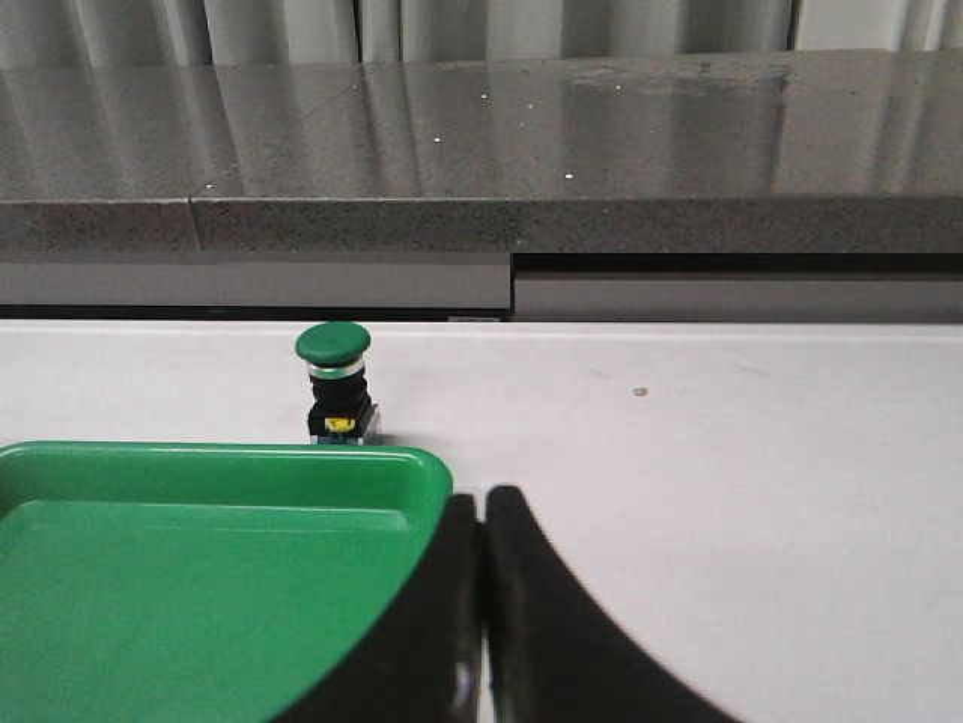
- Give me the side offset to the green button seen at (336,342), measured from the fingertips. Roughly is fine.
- Left: 0.08 meters.
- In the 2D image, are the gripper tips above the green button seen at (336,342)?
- No.
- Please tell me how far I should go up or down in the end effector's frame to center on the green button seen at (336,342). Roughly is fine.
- Down: 0.06 meters.
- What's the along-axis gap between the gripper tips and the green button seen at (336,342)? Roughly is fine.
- ~0.25 meters.
